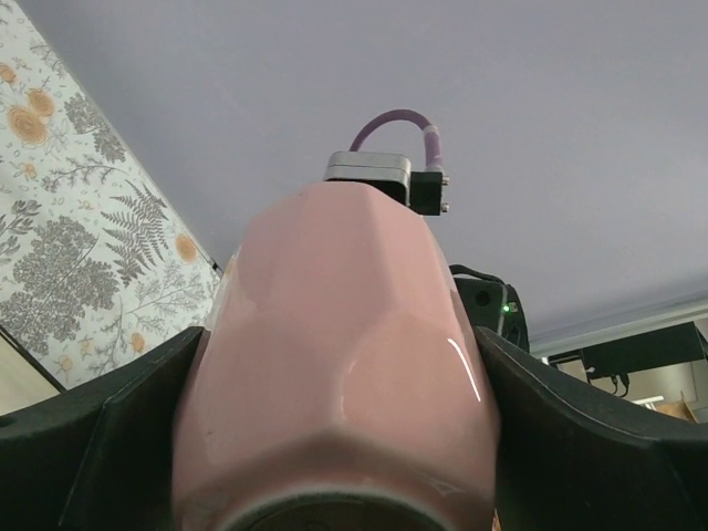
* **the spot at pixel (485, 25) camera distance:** 56 centimeters.
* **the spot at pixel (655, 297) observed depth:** 79 centimeters.
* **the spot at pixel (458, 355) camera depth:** 10 centimeters.
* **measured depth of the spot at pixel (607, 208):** 70 centimeters.
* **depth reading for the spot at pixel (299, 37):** 58 centimeters.
